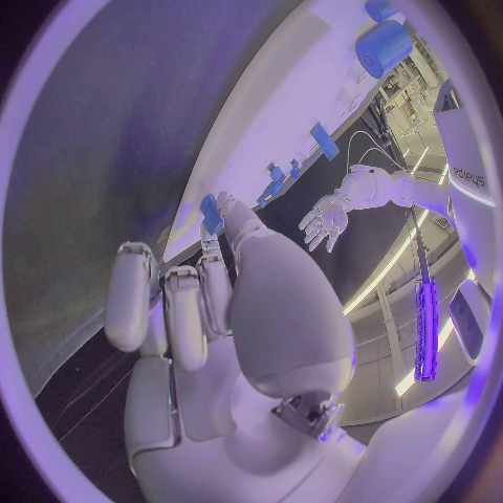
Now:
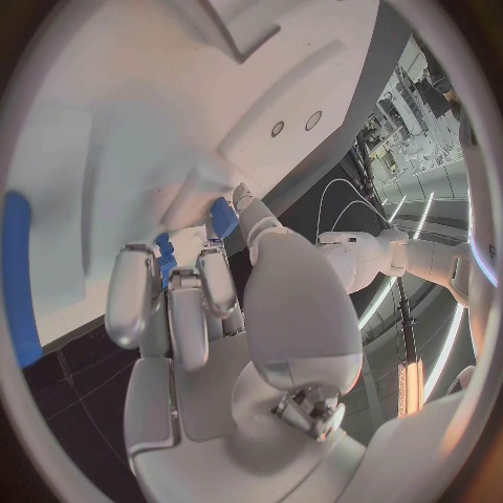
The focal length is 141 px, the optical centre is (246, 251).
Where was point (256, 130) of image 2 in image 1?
[336, 118]
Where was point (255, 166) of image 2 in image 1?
[329, 129]
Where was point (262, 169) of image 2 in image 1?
[329, 130]
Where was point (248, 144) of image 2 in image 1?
[332, 122]
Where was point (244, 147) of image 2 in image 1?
[331, 123]
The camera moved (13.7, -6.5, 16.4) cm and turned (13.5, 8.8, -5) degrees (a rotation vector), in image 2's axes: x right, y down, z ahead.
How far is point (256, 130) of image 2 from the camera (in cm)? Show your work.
Same point in image 1: (336, 118)
Lens distortion: too large to triangulate
Estimated depth: about 8.0 cm
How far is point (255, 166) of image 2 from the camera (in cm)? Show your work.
Same point in image 1: (329, 129)
Lens distortion: too large to triangulate
Estimated depth: about 11.9 cm
